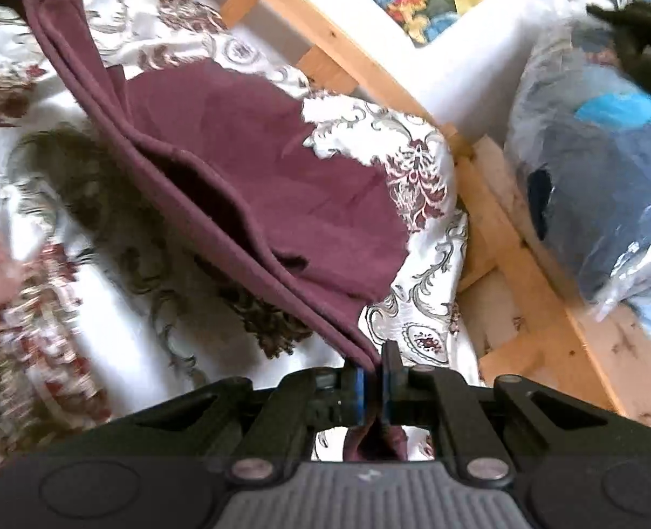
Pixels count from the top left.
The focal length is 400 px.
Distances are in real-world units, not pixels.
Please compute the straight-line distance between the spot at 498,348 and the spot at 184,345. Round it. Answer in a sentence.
distance from the spot at 498,348 to the spot at 184,345 is roughly 0.39 meters
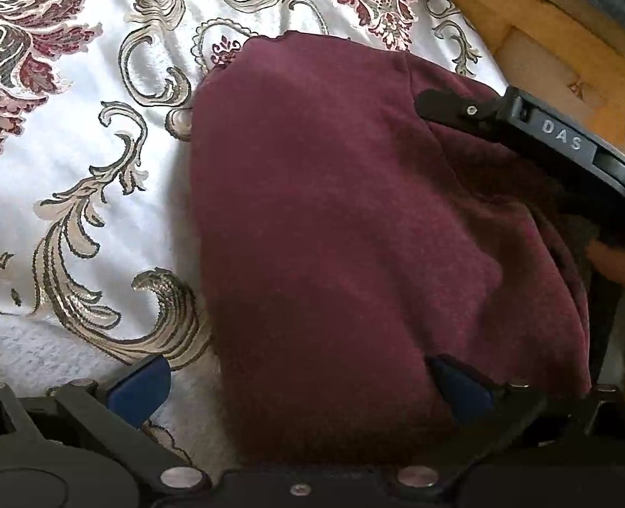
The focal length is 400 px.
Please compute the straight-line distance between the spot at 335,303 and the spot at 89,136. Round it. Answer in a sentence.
distance from the spot at 335,303 to the spot at 89,136 is roughly 0.17 meters
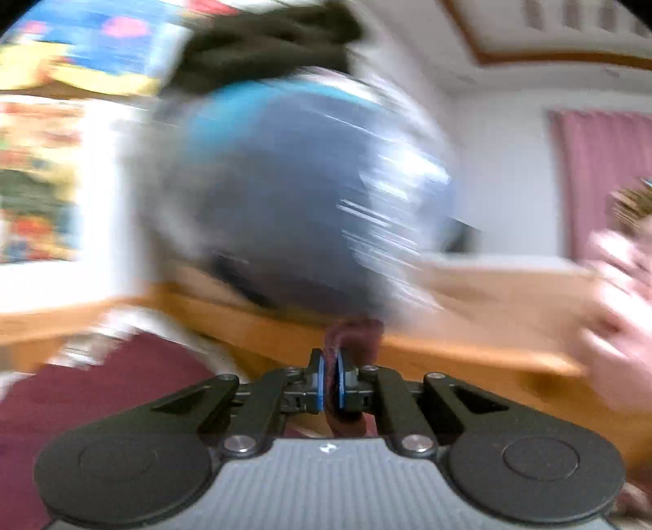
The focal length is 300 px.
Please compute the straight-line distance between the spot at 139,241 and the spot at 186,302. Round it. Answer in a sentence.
distance from the spot at 139,241 to the spot at 186,302 is roughly 0.22 meters
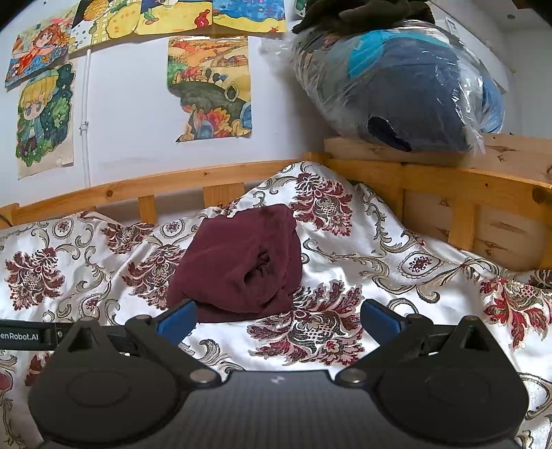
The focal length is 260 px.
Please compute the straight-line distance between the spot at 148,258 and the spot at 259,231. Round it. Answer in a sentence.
distance from the spot at 148,258 to the spot at 259,231 is roughly 0.25 meters
